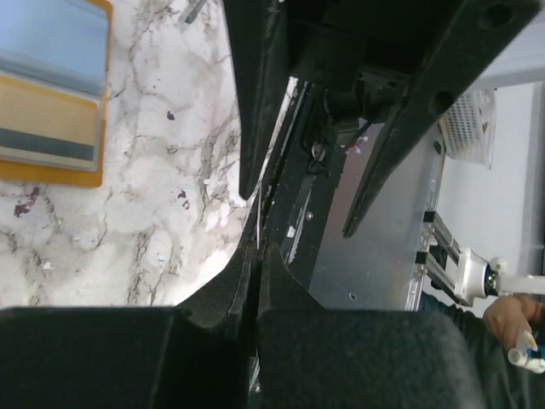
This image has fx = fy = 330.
distance camera to point (380, 73) = 0.17 m
point (391, 47) vs point (181, 80) nearer = Point (391, 47)
point (25, 281) depth value = 0.25 m
point (515, 17) depth from viewpoint = 0.10 m
